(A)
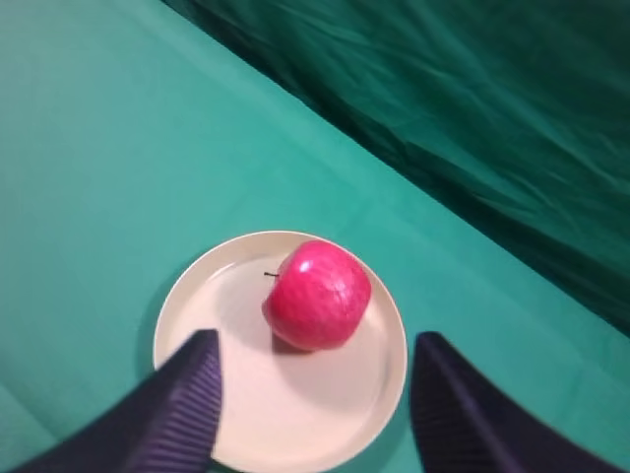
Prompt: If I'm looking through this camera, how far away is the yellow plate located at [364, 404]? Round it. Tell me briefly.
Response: I'd estimate 35 cm.

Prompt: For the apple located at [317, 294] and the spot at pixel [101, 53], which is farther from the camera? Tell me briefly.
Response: The spot at pixel [101, 53] is the more distant one.

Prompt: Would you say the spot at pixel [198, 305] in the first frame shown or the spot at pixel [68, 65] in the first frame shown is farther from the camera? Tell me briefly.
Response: It's the spot at pixel [68, 65] in the first frame shown.

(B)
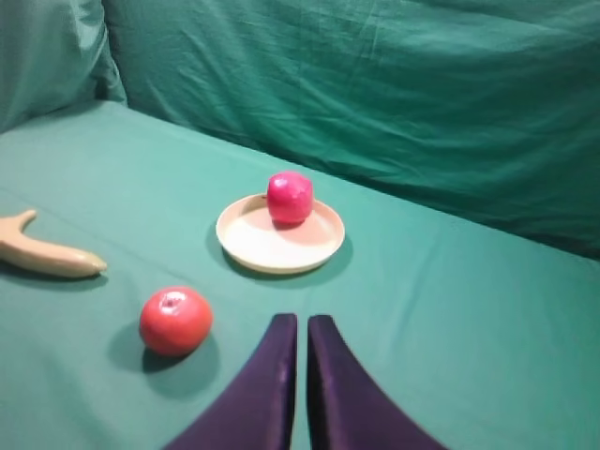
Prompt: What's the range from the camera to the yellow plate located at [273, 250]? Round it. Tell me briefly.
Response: Roughly 64 cm.

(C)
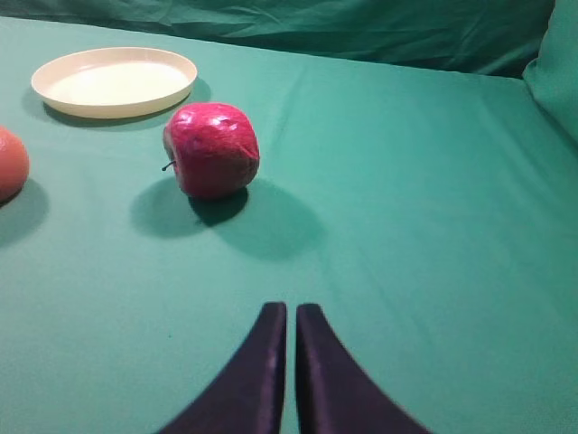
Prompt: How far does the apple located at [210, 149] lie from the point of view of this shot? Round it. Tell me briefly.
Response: Roughly 34 cm.

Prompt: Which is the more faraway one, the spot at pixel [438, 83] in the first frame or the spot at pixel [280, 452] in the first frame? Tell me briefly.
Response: The spot at pixel [438, 83] in the first frame lies farther out.

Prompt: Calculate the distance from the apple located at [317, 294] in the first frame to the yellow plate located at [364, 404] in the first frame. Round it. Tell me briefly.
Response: They're about 10 cm apart.

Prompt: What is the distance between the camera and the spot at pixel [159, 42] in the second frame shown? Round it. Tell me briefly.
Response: Roughly 92 cm from the viewpoint.

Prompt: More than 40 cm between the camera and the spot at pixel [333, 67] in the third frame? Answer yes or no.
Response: Yes

